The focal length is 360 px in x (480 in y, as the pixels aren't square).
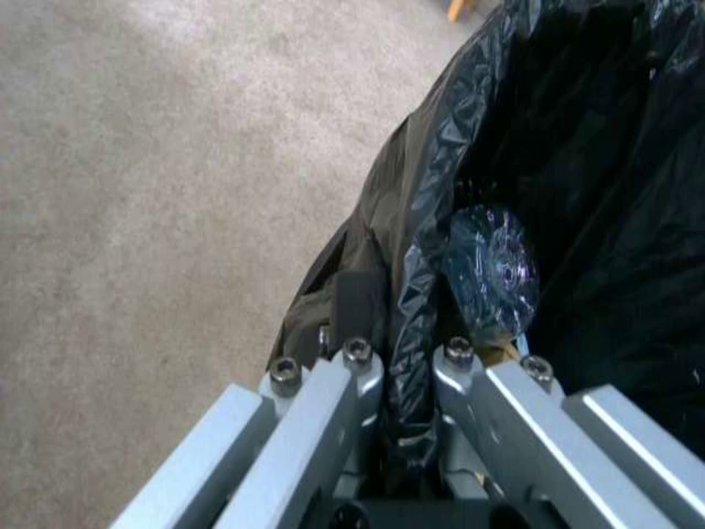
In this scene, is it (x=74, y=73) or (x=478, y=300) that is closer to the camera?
(x=478, y=300)

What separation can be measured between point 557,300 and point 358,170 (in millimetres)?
548

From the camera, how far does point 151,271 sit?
0.497 metres

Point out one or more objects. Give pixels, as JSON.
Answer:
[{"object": "clear bottle", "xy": [490, 272]}]

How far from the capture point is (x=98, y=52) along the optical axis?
63.6cm

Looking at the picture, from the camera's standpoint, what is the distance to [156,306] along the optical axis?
1.570 ft

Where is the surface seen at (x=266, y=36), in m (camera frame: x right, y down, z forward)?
(-0.196, -0.393, 0.818)

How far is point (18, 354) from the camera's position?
405 mm

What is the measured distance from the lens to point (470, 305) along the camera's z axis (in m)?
0.172

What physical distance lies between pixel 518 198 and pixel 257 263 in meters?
0.434

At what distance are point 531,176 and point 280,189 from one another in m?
0.504

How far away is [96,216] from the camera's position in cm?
50.4

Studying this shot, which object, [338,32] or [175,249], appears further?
[338,32]

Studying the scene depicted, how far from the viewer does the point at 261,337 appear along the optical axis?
508 millimetres

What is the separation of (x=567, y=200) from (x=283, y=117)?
0.620 m

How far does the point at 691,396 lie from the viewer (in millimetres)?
181

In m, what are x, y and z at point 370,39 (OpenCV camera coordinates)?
(0.051, -0.457, 0.964)

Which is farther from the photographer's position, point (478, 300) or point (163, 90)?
point (163, 90)
